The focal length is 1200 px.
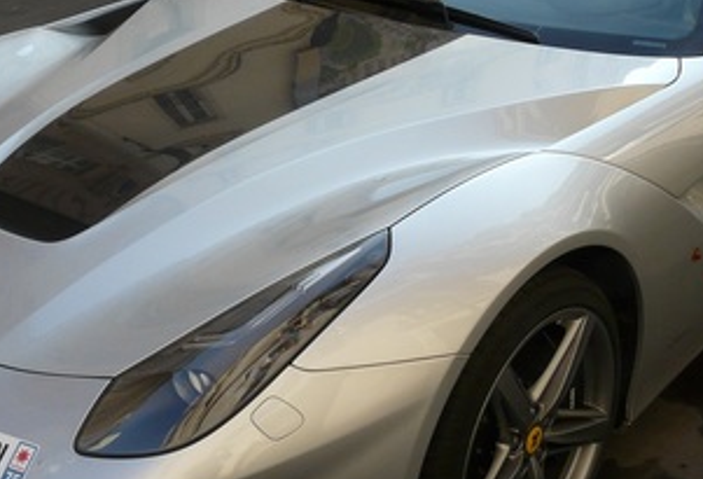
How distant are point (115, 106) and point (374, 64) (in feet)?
2.19

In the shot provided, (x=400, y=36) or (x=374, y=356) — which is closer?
(x=374, y=356)

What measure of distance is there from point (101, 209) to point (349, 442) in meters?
0.80

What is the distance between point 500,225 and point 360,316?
1.26 feet

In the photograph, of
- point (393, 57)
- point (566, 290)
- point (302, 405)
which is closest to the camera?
point (302, 405)

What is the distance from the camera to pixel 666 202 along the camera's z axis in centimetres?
279

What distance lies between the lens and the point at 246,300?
7.42 ft

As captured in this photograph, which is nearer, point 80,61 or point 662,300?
point 662,300

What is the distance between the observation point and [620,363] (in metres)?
2.82

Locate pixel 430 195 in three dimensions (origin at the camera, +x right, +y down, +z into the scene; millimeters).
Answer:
(162, -91, 2438)

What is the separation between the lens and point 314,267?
7.53ft

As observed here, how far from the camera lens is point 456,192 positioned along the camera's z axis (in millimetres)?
2446

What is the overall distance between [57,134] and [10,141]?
0.12m

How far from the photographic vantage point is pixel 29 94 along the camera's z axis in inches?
129

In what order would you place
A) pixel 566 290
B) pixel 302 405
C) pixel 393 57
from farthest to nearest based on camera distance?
1. pixel 393 57
2. pixel 566 290
3. pixel 302 405

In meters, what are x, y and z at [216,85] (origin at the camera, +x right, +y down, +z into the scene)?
(-0.35, -0.40, 3.07)

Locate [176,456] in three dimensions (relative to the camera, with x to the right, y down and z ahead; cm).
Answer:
(-29, 36, 207)

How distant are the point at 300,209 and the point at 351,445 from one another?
0.53 metres

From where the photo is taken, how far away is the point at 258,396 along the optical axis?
6.96 ft

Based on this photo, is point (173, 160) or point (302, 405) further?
point (173, 160)

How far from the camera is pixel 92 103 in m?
3.10

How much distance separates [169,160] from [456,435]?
0.93 m

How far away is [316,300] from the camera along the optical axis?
7.34 ft
